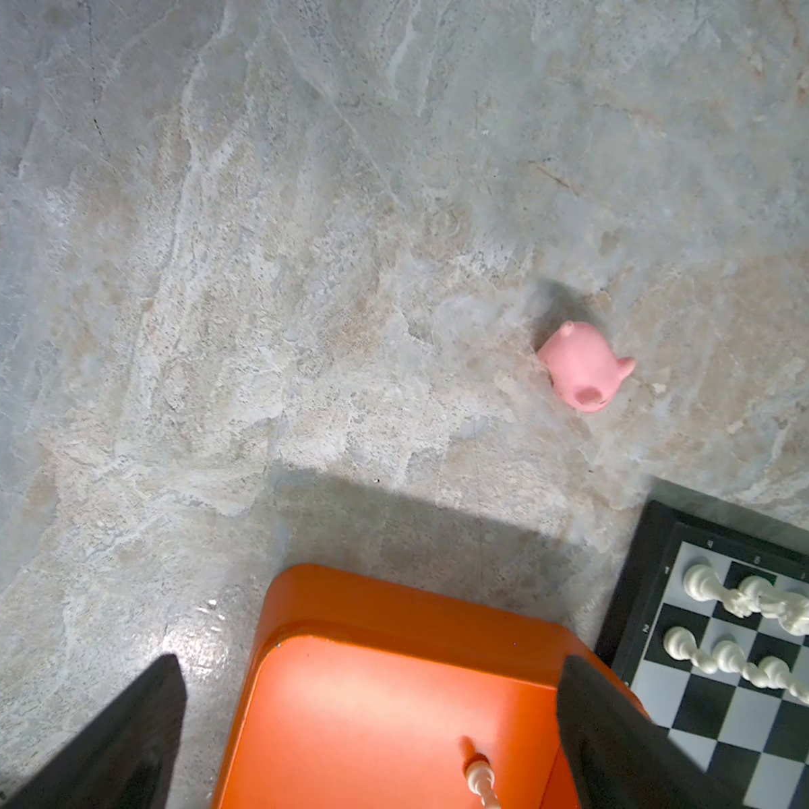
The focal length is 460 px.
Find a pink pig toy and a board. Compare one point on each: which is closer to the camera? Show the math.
Pink pig toy: pixel (588, 375), depth ≈ 22.0 cm
Board: pixel (790, 754), depth ≈ 26.8 cm
Depths: 22.0 < 26.8
Closer: pink pig toy
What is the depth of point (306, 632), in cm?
17.9
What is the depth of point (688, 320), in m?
0.252
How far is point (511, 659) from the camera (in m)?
0.204
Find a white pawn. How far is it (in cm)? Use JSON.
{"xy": [677, 642], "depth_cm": 24.4}
